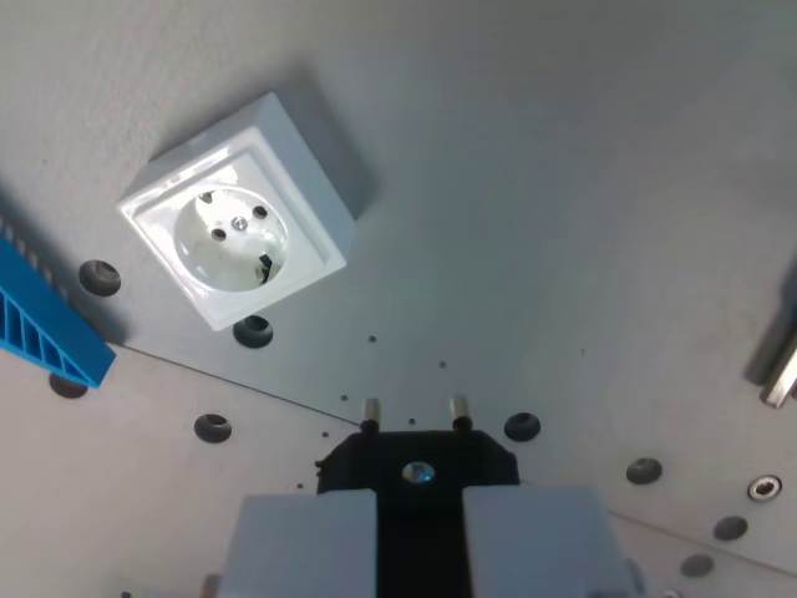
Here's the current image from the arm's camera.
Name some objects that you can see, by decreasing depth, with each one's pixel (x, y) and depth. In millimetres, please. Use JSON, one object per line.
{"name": "blue plastic part", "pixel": [37, 325], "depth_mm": 308}
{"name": "white power socket", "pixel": [242, 216], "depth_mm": 288}

